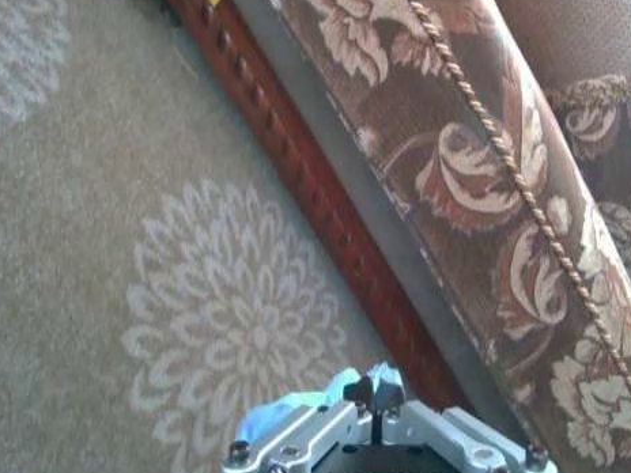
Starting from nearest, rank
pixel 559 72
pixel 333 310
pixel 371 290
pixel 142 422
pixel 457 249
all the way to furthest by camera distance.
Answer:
pixel 142 422
pixel 457 249
pixel 371 290
pixel 333 310
pixel 559 72

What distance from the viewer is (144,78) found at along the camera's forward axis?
0.743 m

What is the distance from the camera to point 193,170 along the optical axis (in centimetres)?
75.1

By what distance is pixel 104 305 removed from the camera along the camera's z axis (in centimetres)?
57.6

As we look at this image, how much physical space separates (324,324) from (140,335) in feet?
1.159

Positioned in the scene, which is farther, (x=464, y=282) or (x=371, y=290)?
(x=371, y=290)

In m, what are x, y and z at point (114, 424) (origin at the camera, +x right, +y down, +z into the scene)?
(-0.235, 0.167, 0.537)

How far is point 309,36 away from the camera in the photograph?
59.4cm

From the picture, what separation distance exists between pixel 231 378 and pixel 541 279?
18.38 inches

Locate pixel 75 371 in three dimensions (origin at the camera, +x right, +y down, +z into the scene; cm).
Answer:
(-27.4, 11.7, 52.8)

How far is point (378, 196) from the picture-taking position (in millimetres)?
719

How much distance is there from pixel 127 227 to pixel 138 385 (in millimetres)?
166

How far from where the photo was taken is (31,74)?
614 millimetres

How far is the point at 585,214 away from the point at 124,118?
698 millimetres

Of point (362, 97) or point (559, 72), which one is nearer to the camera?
point (362, 97)

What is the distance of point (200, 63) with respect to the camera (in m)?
0.849

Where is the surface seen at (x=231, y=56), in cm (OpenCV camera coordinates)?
(-13.1, -21.5, 72.2)

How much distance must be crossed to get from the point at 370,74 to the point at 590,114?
786 mm

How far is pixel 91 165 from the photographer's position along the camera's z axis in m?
0.628

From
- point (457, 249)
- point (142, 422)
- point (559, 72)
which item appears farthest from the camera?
point (559, 72)

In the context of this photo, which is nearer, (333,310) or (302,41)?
(302,41)

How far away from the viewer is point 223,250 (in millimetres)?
738

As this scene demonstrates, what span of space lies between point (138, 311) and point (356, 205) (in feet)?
1.187
